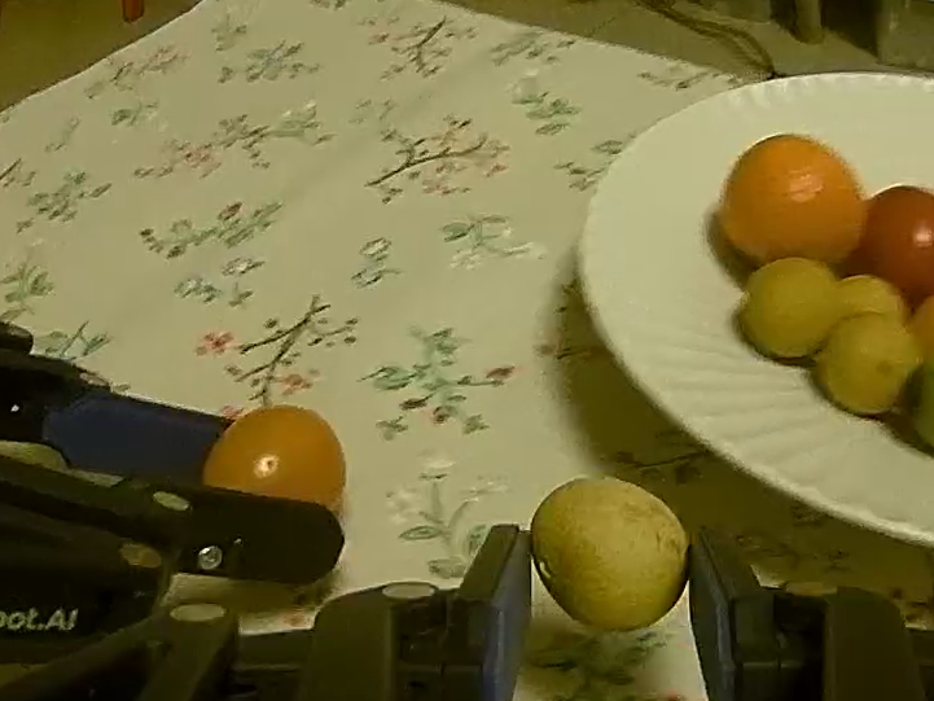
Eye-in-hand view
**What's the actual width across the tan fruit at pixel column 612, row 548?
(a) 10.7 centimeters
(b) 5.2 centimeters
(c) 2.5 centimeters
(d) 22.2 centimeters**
c

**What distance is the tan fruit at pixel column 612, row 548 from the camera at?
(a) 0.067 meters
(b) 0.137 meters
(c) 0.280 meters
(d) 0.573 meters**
b

